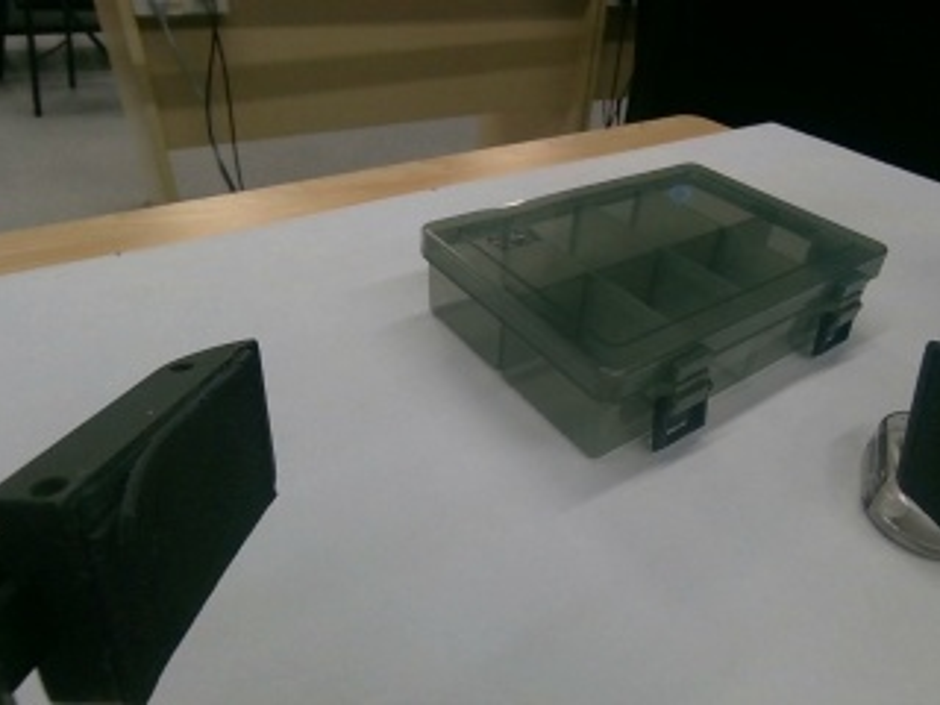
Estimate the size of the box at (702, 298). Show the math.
Actual size ≈ 20.7 cm
Opposite edges: (477, 351), (883, 257)
Apparent size = √((883 - 477)² + (351 - 257)²) = 417 px
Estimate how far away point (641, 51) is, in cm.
153.6
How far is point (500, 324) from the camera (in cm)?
27.1
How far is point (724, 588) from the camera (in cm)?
20.7
